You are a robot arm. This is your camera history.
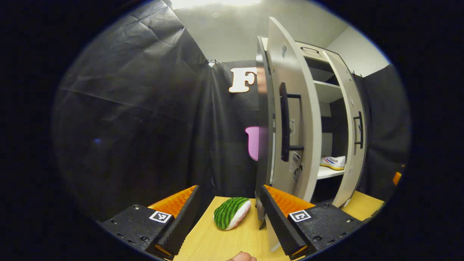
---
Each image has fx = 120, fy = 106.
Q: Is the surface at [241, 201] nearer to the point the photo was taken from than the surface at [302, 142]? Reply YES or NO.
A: NO
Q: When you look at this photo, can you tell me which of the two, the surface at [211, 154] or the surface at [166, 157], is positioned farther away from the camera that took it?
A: the surface at [211, 154]
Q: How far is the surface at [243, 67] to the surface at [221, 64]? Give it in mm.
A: 234 mm
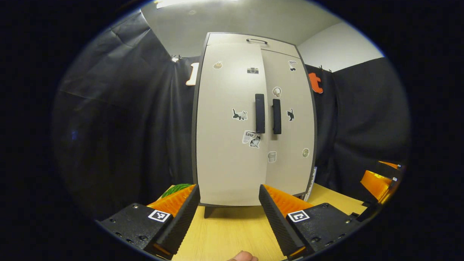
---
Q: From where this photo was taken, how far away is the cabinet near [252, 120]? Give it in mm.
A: 360 mm
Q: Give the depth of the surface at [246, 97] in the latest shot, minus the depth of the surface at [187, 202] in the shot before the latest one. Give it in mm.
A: 275 mm
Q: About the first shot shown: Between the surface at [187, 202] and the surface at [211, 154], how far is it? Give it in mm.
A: 841 mm
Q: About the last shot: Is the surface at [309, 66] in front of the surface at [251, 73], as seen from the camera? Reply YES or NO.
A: NO
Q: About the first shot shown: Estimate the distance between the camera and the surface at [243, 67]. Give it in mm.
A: 955 mm
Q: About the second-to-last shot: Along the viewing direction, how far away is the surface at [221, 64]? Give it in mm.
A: 1021 mm
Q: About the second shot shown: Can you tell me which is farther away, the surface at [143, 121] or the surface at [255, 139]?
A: the surface at [143, 121]
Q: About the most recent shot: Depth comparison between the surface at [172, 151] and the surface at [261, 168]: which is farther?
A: the surface at [172, 151]
